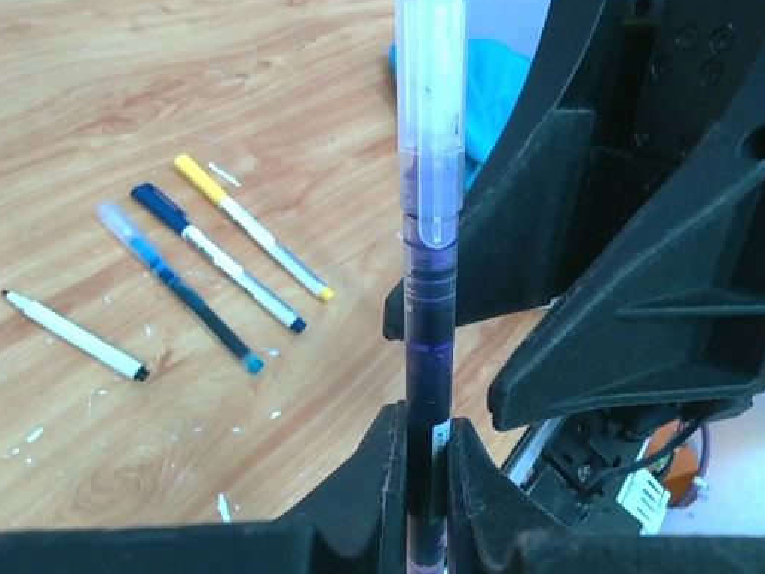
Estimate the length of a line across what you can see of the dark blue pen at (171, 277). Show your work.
Actual span ≈ 14.5 cm
Edge pixels: (101, 205), (261, 368)
Span in the image = √((261 - 101)² + (368 - 205)²) = 228 px
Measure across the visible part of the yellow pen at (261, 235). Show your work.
Actual span ≈ 14.3 cm
Edge pixels: (176, 157), (329, 299)
Span in the image = √((329 - 176)² + (299 - 157)²) = 209 px
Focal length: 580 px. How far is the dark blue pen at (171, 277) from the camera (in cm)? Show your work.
Depth = focal length · actual span / span in the image = 580 · 14.5 / 228 = 36.9 cm
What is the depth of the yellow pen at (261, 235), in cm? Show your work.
Depth = focal length · actual span / span in the image = 580 · 14.3 / 209 = 39.7 cm
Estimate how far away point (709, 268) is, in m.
0.141
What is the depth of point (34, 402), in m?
0.300
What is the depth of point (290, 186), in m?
0.445
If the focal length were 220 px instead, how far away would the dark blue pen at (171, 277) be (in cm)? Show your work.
Depth = focal length · actual span / span in the image = 220 · 14.5 / 228 = 14.0 cm
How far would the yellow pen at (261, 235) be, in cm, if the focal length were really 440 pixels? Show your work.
Depth = focal length · actual span / span in the image = 440 · 14.3 / 209 = 30.1 cm
